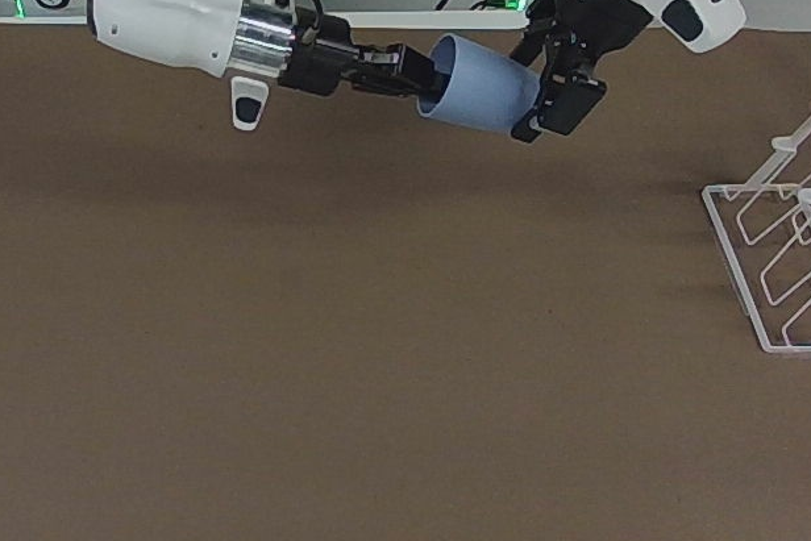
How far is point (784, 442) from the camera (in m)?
0.880
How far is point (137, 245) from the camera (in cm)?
101.5
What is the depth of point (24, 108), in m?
1.141
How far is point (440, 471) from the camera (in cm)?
85.9
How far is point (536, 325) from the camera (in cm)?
95.9
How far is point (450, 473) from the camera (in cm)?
85.8
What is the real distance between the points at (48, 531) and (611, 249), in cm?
72.5
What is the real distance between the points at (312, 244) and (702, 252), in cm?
49.0
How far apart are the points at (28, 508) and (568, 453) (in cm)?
57.1
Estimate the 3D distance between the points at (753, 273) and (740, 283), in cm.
2.7
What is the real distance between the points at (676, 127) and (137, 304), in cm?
77.4
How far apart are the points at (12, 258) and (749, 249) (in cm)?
92.2
